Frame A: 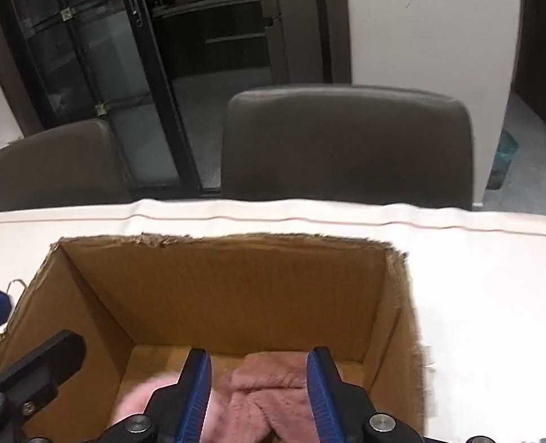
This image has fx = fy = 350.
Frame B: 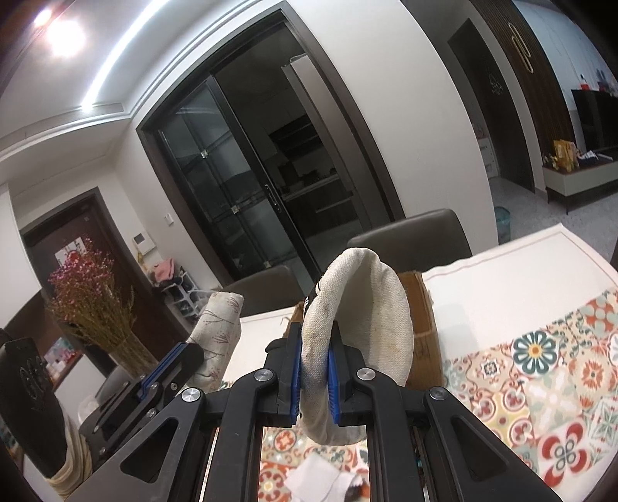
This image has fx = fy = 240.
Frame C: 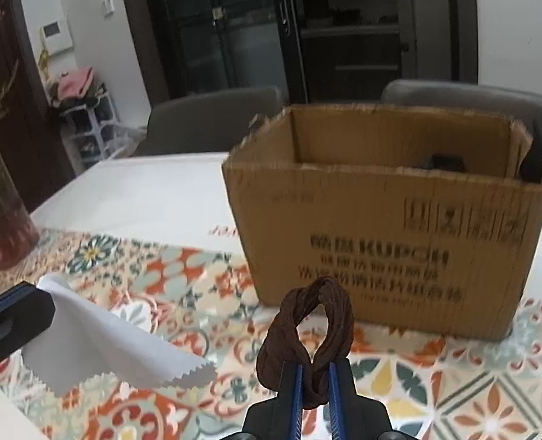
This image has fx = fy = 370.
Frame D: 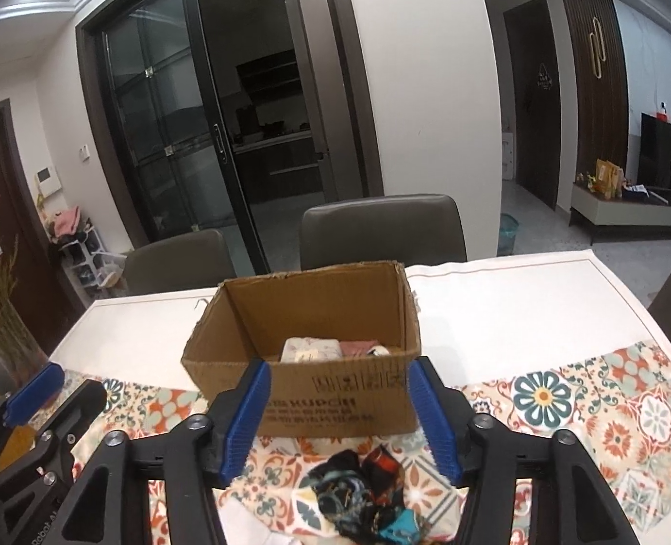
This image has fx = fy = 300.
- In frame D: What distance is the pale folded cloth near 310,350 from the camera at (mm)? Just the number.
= 368
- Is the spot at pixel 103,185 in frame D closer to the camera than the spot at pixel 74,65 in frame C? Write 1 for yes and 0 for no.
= 1
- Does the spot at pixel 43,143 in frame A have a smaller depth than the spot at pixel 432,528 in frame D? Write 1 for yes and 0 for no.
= 0
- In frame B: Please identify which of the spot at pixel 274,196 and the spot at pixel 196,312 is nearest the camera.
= spot at pixel 274,196
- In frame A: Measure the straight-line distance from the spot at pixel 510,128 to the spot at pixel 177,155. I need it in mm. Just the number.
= 2276
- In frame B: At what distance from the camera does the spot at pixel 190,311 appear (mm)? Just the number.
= 1986
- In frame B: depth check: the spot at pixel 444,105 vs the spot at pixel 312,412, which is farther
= spot at pixel 444,105
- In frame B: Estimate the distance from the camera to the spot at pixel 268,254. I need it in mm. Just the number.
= 1882
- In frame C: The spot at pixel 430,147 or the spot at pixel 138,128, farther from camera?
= spot at pixel 138,128
